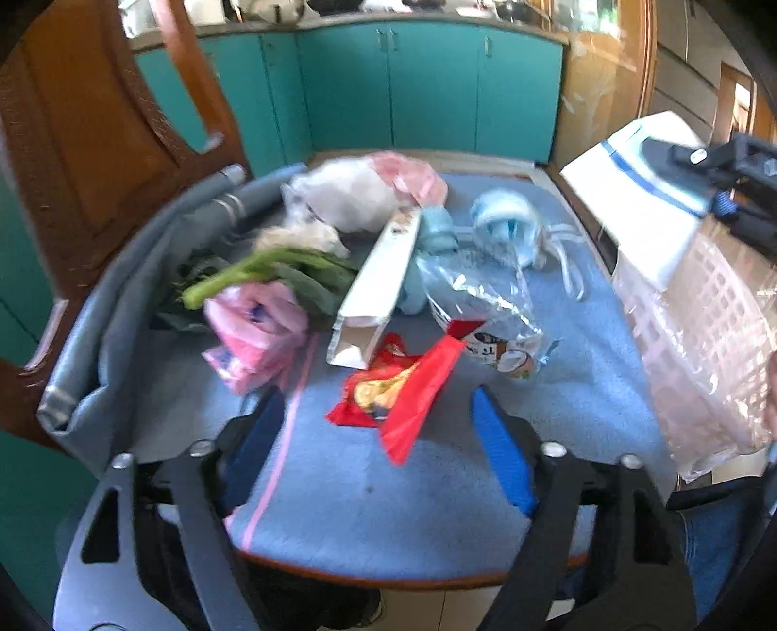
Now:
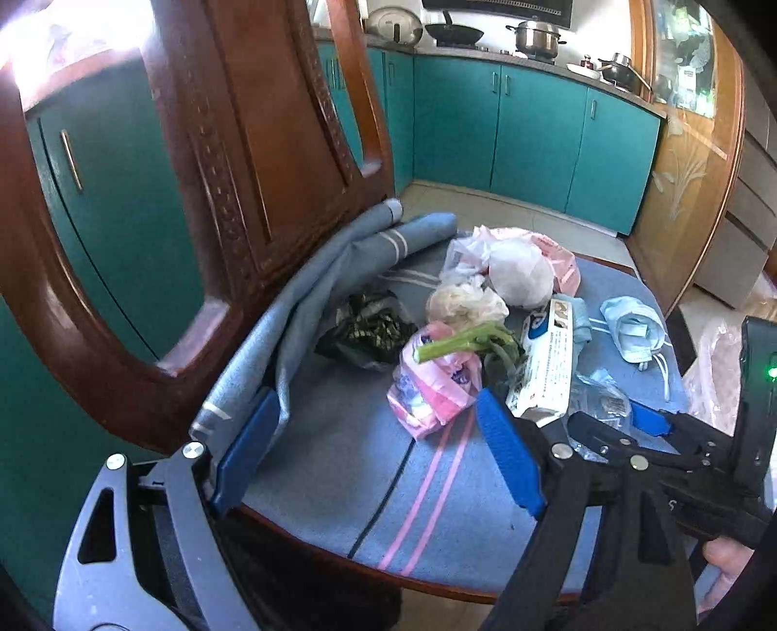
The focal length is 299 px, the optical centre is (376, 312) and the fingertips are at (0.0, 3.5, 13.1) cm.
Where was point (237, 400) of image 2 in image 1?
[70, 378]
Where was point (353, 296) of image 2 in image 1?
[184, 265]
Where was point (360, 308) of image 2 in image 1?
[187, 274]
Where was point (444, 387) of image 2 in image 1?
[237, 330]
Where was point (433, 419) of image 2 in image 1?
[242, 368]
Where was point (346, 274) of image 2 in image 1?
[176, 246]
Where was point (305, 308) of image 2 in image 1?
[131, 287]
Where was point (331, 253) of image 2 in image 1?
[155, 229]
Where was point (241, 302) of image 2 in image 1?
[77, 296]
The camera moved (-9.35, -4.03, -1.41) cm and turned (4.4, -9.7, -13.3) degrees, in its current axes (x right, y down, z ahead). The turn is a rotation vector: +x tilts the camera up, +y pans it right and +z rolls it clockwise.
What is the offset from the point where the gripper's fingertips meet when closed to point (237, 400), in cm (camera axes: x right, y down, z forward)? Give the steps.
Same point in image 1: (70, 378)
Lens distortion: too large to triangulate
Estimated depth ≈ 14.6 cm
Right of the camera ≈ -7.6 cm
Down from the camera ≈ 4.8 cm
Offset = (right, down, depth) − fingertips = (-7.6, 4.8, 14.6) − (0.0, 3.5, 13.1) = (-7.6, 1.3, 1.5) cm
Between the fingers? no
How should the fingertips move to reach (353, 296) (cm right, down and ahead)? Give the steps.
Same point in image 1: (184, 265)
Lens distortion: too large to triangulate
Estimated depth ≈ 24.8 cm
Right of the camera = (x − centre x) × depth ÷ focal length = (353 − 376) × 24.8 ÷ 299 = -1.9 cm
Down from the camera = (y − centre y) × depth ÷ focal length = (296 − 312) × 24.8 ÷ 299 = -1.3 cm
Offset = (right, down, depth) − fingertips = (-1.9, -1.3, 24.8) − (0.0, 3.5, 13.1) = (-1.9, -4.8, 11.7) cm
Between the fingers? no
